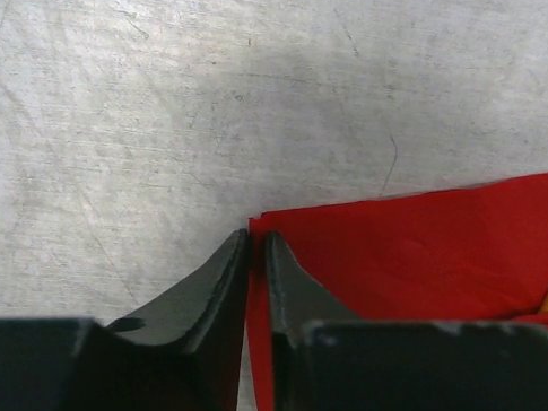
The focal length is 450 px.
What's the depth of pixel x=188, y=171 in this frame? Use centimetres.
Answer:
I'd estimate 14.7 centimetres.
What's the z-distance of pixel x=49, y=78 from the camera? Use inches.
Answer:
About 5.4 inches from the camera.
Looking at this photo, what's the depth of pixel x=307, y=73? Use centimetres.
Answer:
Around 14.1 centimetres.
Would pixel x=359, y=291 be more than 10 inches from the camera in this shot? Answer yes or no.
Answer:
No
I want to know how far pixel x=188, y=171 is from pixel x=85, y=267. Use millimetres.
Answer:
About 49 millimetres, straight-line.
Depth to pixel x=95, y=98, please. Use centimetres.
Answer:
13.9 centimetres from the camera.
